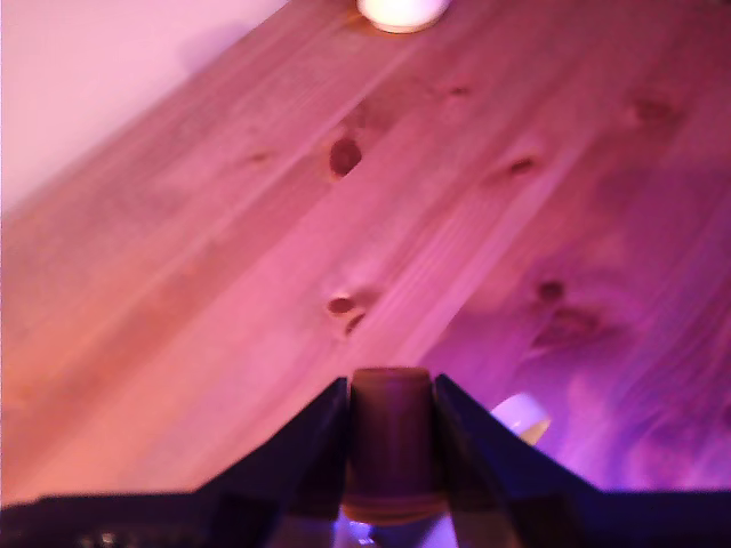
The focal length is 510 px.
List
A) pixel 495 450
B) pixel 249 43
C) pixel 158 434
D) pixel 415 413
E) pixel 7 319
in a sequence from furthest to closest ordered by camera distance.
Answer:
pixel 249 43, pixel 7 319, pixel 158 434, pixel 415 413, pixel 495 450

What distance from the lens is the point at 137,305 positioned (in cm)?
35.9

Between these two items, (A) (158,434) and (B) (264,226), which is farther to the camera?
(B) (264,226)

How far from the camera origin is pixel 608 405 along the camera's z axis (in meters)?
0.269

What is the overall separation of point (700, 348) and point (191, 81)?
48.3cm

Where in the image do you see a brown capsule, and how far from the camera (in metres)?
(391,438), 0.112 metres

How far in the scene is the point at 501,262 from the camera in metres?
0.329

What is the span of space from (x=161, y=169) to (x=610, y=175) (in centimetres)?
35.2

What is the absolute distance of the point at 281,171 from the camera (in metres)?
0.413

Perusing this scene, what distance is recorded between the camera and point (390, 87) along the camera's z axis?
45.1cm

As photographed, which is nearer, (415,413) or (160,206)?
(415,413)

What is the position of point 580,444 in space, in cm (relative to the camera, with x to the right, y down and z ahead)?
(10.6, 8.4, 26.1)

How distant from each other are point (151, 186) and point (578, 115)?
344 millimetres

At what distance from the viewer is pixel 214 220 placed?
394 millimetres

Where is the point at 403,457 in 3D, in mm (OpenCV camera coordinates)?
(7, 38, 111)

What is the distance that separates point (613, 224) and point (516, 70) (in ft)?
0.578

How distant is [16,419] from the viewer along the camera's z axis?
322 millimetres

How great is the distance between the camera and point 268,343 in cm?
32.4
